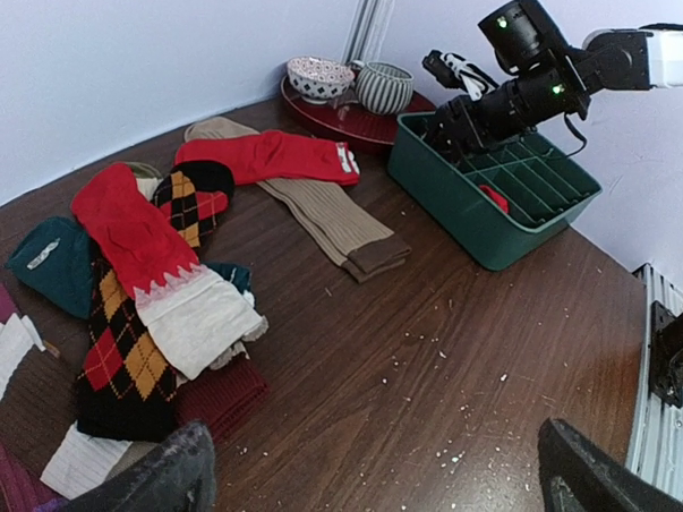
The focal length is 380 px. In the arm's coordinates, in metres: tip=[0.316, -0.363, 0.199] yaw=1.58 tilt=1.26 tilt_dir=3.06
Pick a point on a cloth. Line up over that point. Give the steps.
Cloth: at (195, 314)
Spot straight below the gripper: below the image
Offset right in the image ≈ -0.103 m
Offset up in the image ≈ 0.126 m
Image right, in the arm's axes = (cos(yaw), sin(yaw)) = (cos(1.58), sin(1.58)) = (-0.009, 1.000)
Image up, in the arm's axes = (-sin(yaw), cos(yaw)) = (-1.000, -0.009)
Move = offset right · image right + offset up · image up = -0.103 · (-0.009, 1.000) + 0.126 · (-1.000, -0.009) = (-0.125, -0.104) m
Target = tip + move = (0.316, -0.363) + (-0.125, -0.104) = (0.191, -0.467) m
Distance to move = √((-0.125)² + (-0.104)²) = 0.163 m
Already lined up (within 0.02 m)? 0.163 ≥ 0.02, so no
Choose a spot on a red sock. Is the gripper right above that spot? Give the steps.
Red sock: at (273, 154)
Spot straight below the gripper: below the image
Offset right in the image ≈ -0.093 m
Offset up in the image ≈ 0.370 m
Image right, in the arm's axes = (cos(yaw), sin(yaw)) = (cos(1.58), sin(1.58)) = (-0.009, 1.000)
Image up, in the arm's axes = (-sin(yaw), cos(yaw)) = (-1.000, -0.009)
Move = offset right · image right + offset up · image up = -0.093 · (-0.009, 1.000) + 0.370 · (-1.000, -0.009) = (-0.369, -0.096) m
Target = tip + move = (0.316, -0.363) + (-0.369, -0.096) = (-0.053, -0.459) m
Distance to move = √((-0.369)² + (-0.096)²) = 0.381 m
Lined up (within 0.02 m)? 0.381 ≥ 0.02, so no
